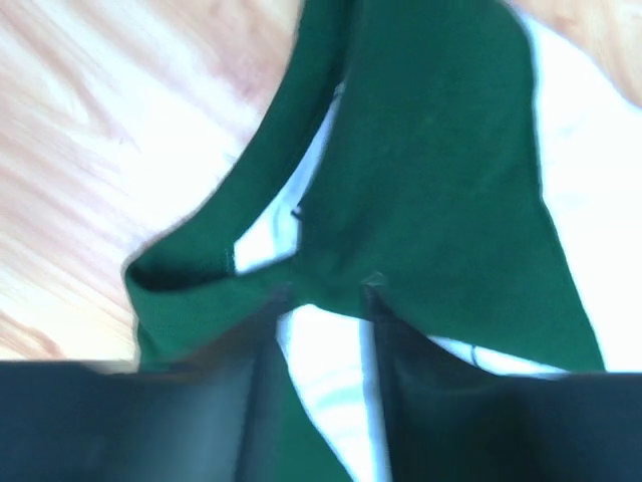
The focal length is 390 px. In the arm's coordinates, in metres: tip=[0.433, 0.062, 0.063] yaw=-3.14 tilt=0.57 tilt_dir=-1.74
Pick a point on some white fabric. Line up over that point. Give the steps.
White fabric: pixel (589, 131)
Where the gripper would land: (316, 260)
Offset right in the picture ≈ 0.133 m
Offset up in the picture ≈ 0.062 m
Picture right, in the arm's axes = (cos(yaw), sin(yaw)) = (cos(-3.14), sin(-3.14)) = (-1.000, -0.002)
Picture up, in the arm's axes = (-sin(yaw), cos(yaw)) = (0.002, -1.000)
Move = offset right × picture right + offset up × picture up = 0.133 × (-1.000, -0.002) + 0.062 × (0.002, -1.000) = (-0.133, -0.062) m
New position = tip + move = (0.433, 0.062) + (-0.133, -0.062) = (0.300, 0.000) m
Distance to move = √((-0.133)² + (-0.062)²) = 0.147 m
Lined up already (within 0.02 m)? 0.147 ≥ 0.02, so no
